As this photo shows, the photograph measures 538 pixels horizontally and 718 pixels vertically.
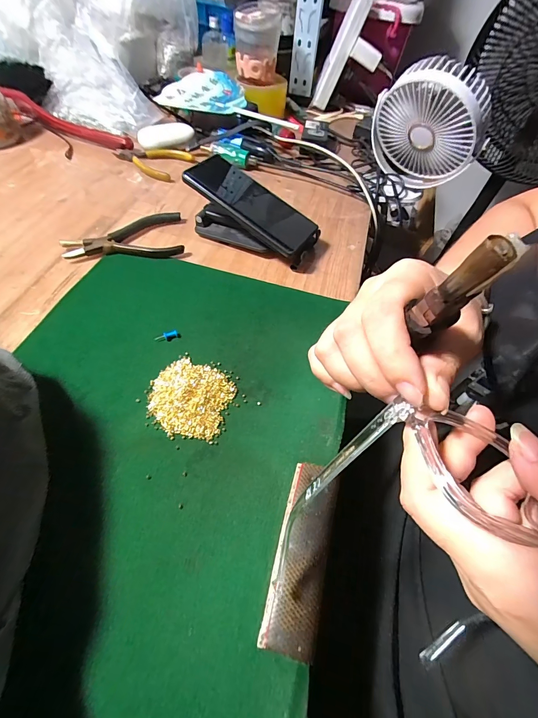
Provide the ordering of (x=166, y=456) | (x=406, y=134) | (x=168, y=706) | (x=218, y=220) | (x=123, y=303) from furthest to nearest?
(x=406, y=134)
(x=218, y=220)
(x=123, y=303)
(x=166, y=456)
(x=168, y=706)

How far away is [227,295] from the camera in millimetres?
373

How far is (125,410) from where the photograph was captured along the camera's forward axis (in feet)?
0.933

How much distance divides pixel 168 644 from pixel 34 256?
408mm

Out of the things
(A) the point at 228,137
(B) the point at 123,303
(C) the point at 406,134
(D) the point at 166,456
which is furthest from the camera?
(A) the point at 228,137

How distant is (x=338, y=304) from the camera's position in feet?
1.214

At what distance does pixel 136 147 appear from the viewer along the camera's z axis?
543mm

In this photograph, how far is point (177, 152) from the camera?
0.529 m

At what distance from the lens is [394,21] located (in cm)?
63.9

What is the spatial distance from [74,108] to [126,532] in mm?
679

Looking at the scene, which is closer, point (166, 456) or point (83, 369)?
point (166, 456)

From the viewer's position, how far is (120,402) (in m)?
0.288

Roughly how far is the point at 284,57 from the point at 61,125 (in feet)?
1.473

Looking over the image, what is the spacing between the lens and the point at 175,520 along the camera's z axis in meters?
0.239

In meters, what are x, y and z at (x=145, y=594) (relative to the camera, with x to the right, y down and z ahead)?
(-0.082, 0.156, 0.214)

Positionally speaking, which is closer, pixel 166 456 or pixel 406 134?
pixel 166 456

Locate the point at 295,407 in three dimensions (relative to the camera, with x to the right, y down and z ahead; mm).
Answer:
(24, 44, 293)

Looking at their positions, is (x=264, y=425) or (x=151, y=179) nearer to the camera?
(x=264, y=425)

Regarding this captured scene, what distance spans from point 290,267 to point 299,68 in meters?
0.540

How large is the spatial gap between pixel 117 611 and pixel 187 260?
1.122 ft

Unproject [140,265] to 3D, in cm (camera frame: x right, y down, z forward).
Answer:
(-15.2, -11.2, 38.4)

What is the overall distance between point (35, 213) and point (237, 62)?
18.07 inches

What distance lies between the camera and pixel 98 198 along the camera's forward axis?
456 mm
